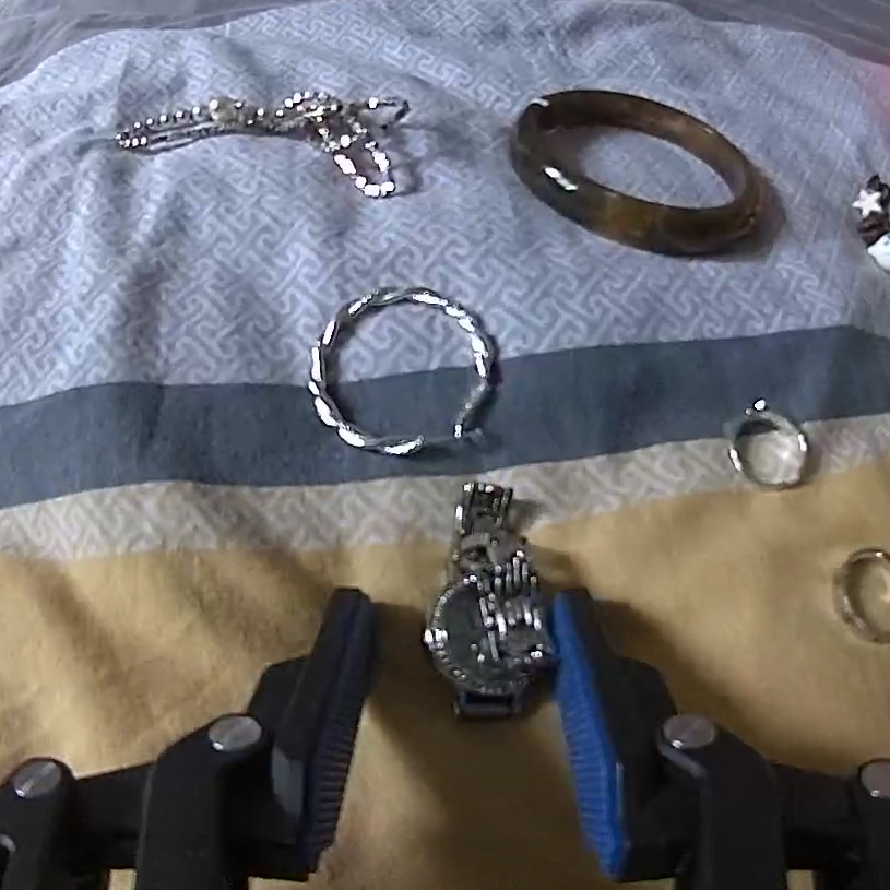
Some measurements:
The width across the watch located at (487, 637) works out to 0.8 in.
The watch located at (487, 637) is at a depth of 4.4 in.
